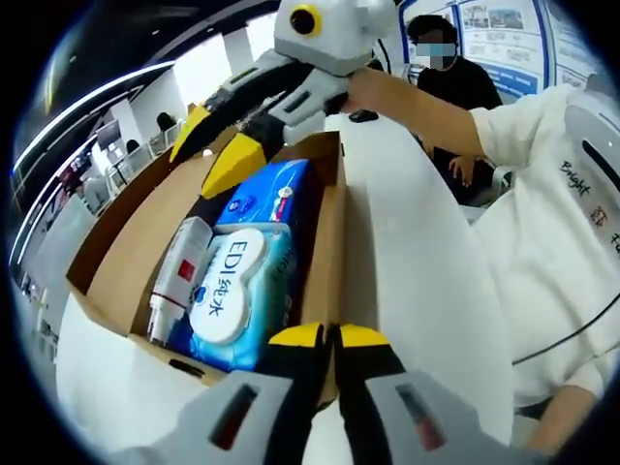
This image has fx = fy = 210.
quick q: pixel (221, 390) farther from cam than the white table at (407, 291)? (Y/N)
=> N
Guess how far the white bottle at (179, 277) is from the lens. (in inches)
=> 5.2 in
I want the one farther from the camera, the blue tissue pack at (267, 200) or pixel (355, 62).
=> the blue tissue pack at (267, 200)
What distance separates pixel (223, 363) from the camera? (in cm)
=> 11.3 cm
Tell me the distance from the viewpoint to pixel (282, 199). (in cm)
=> 21.7 cm
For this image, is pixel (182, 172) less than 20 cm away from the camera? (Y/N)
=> N
